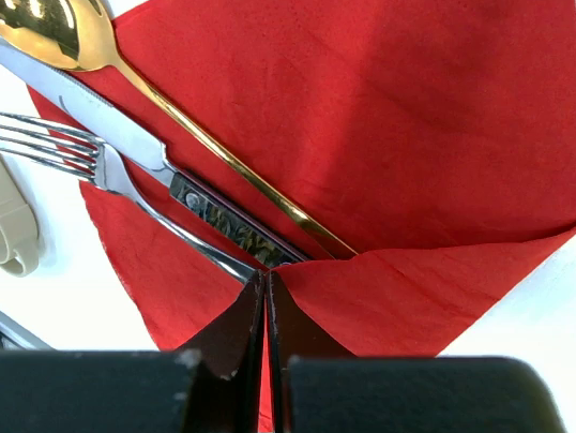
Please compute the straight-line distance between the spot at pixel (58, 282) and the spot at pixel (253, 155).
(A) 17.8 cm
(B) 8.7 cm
(A)
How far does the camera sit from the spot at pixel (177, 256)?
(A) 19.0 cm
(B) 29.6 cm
(A)
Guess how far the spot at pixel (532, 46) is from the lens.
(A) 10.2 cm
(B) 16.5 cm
(A)
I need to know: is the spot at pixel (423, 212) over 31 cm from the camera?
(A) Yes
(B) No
(B)
